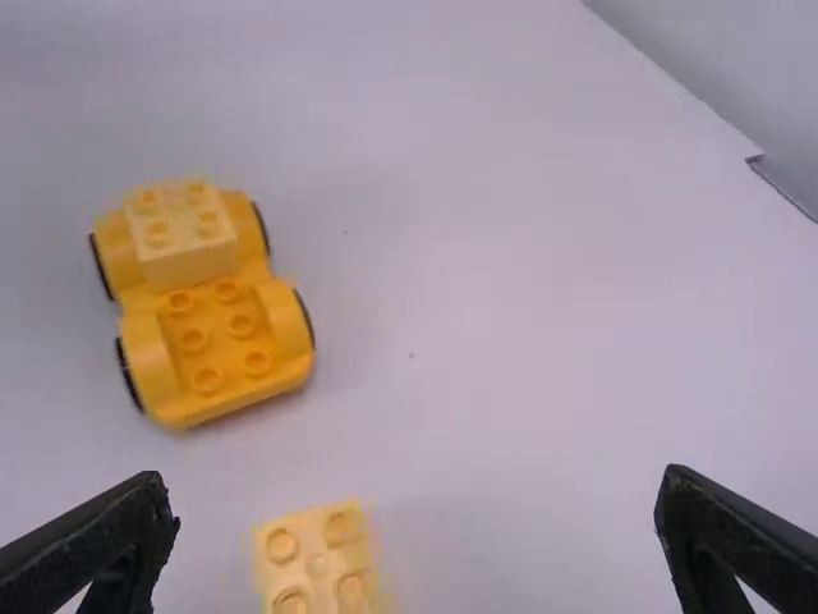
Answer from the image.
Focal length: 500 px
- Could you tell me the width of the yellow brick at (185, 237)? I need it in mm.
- 32 mm
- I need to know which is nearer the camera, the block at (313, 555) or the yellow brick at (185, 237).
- the block
